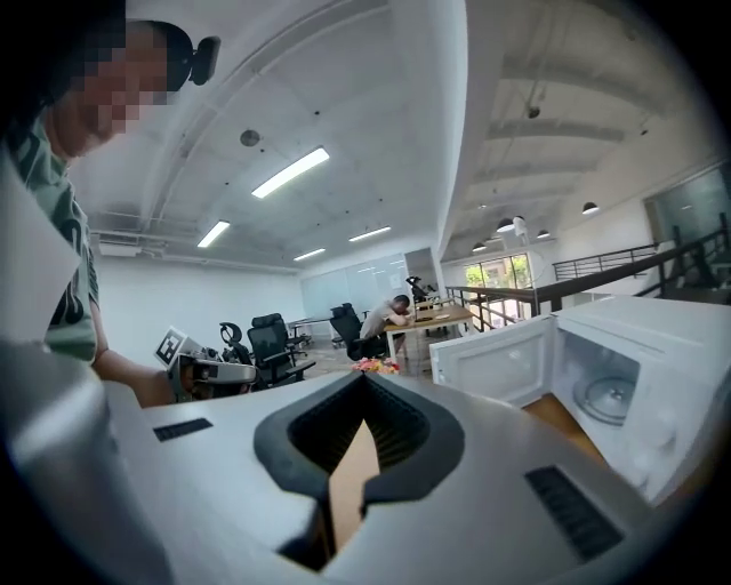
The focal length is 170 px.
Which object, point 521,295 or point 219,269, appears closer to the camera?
point 521,295

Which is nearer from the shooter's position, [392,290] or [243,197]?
[243,197]

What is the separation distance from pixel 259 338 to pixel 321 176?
318.1cm

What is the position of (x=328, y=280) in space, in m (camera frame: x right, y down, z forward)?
(-1.364, -0.373, 6.251)

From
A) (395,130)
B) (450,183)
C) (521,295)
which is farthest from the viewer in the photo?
(395,130)

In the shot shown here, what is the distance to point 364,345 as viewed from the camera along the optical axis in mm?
2169

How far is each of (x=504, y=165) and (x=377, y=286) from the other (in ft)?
15.937

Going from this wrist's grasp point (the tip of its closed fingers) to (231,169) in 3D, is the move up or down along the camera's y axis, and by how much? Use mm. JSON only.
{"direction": "up", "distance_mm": 2139}

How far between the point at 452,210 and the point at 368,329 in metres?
2.056

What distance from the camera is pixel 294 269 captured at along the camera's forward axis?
6161 millimetres

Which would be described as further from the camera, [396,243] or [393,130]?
[396,243]

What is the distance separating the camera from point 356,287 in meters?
5.933

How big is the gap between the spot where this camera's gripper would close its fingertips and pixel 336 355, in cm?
382.5

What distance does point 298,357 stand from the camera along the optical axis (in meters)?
3.946

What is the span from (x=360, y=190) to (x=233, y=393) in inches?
173.67

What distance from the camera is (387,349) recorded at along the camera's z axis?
2177 mm

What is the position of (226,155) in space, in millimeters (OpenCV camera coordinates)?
(-2185, -2123, 1855)

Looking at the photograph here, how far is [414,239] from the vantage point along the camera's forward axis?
5.259m

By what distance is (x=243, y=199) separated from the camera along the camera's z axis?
303.0 cm

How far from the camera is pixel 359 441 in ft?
1.304

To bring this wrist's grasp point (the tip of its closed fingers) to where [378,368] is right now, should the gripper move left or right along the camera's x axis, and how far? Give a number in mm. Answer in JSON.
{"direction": "right", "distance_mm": 47}

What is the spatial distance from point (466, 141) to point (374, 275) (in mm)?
4889

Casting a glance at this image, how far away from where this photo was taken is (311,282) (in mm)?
6471

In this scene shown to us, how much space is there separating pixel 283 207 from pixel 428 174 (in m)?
3.543

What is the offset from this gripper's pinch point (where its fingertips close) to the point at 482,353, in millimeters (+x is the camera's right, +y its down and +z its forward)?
(291, 100, 253)

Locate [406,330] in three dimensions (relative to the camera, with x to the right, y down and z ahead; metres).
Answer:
(0.444, 0.440, 1.841)

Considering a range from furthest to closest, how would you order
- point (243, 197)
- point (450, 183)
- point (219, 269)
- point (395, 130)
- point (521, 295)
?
1. point (219, 269)
2. point (243, 197)
3. point (395, 130)
4. point (450, 183)
5. point (521, 295)
